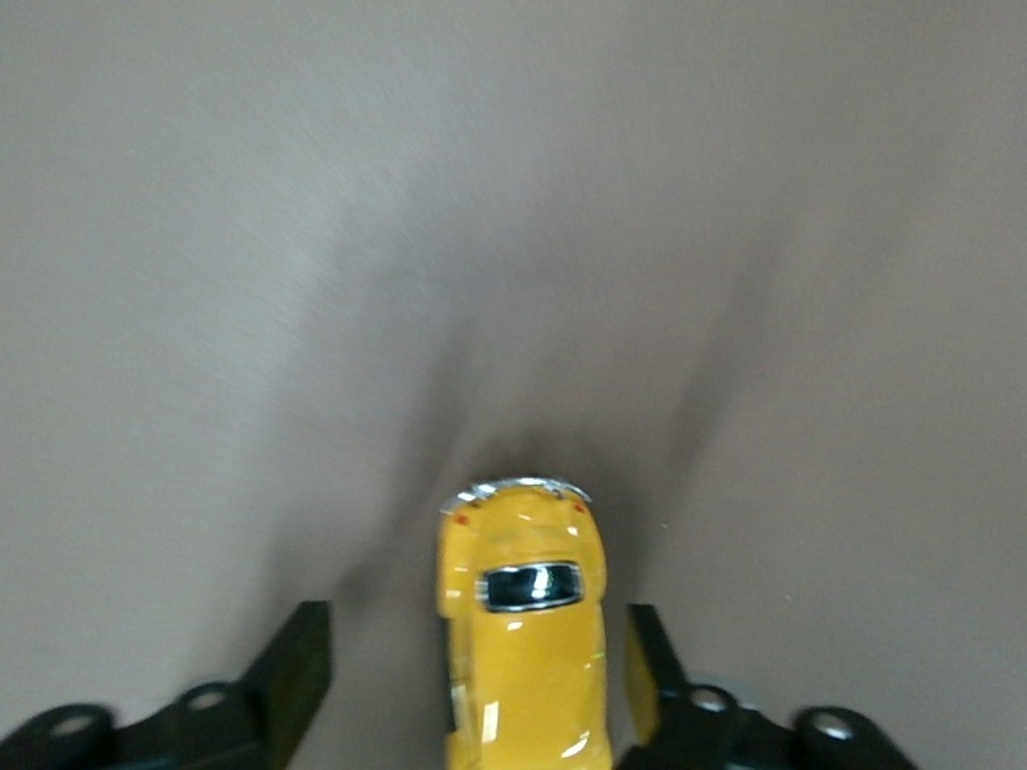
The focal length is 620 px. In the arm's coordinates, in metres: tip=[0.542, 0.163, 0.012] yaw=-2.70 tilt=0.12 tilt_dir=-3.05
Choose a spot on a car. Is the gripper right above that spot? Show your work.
Car: pixel (477, 629)
Going straight down, the gripper lands at: (479, 627)
Gap right in the picture ≈ -0.002 m
Gap up in the picture ≈ 0.008 m
Picture right, in the arm's axes = (cos(yaw), sin(yaw)) = (cos(-2.70), sin(-2.70)) = (-0.904, -0.427)
Picture up, in the arm's axes = (-sin(yaw), cos(yaw)) = (0.427, -0.904)
Move = gap right · picture right + gap up · picture up = -0.002 · (-0.904, -0.427) + 0.008 · (0.427, -0.904) = (0.005, -0.006) m
Goal = tip + move = (0.542, 0.163) + (0.005, -0.006) = (0.547, 0.157) m
Distance to move = √(0.005² + (-0.006)²) = 0.008 m
Lined up (within 0.02 m)? 0.008 < 0.02, so yes
